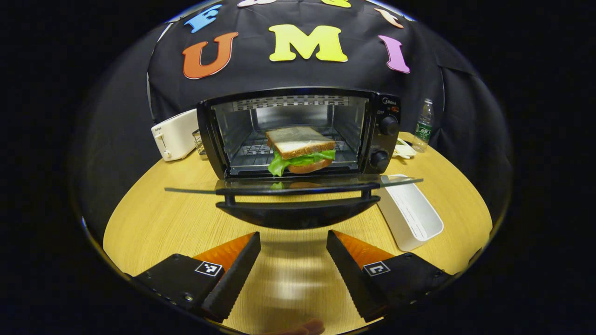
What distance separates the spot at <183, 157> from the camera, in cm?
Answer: Maybe 40.4 centimetres.
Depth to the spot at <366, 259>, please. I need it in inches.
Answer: Depth: 3.1 inches.
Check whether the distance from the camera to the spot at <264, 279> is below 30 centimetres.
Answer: Yes
